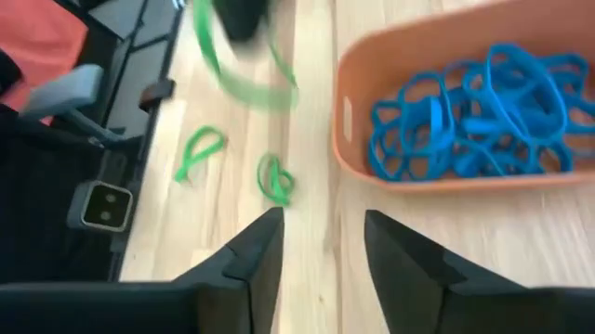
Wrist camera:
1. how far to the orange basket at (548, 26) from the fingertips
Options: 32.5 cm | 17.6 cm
17.6 cm
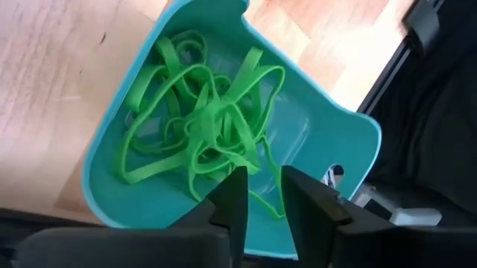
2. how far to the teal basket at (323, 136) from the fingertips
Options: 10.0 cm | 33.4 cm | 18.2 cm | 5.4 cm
10.0 cm
